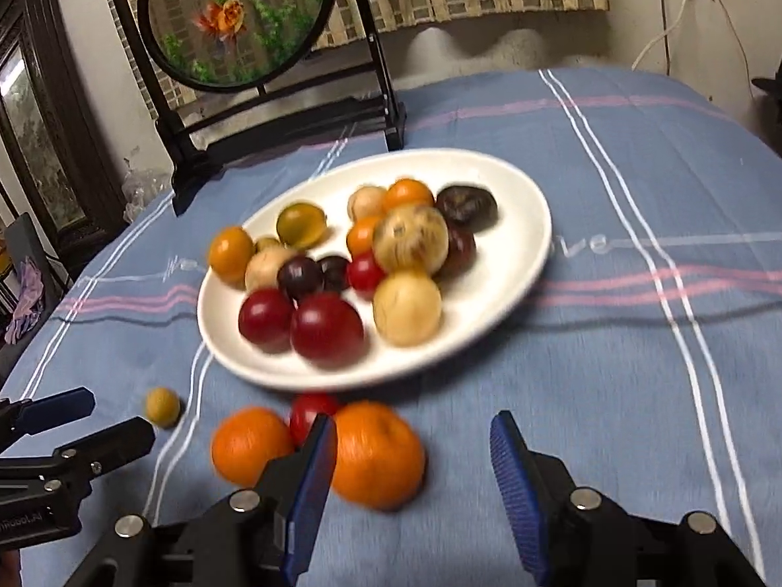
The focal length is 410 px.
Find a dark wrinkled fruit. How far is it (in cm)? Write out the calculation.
Location: (471, 209)
Edges: (438, 193), (496, 219)
Span in pixels = sqrt((496 - 438)**2 + (219 - 193)**2) = 64 px
Physical span ~ 4.7 cm
Distance from the camera = focal length * physical span / span in pixels = 410 * 4.7 / 64 = 30.1 cm
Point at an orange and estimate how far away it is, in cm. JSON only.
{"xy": [379, 471], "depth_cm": 15.0}
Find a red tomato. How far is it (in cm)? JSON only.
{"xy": [302, 408], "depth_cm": 19.0}
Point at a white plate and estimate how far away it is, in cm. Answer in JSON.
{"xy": [514, 247], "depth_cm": 25.8}
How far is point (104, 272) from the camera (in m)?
0.431
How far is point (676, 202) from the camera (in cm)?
25.6
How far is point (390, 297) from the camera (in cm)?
21.3
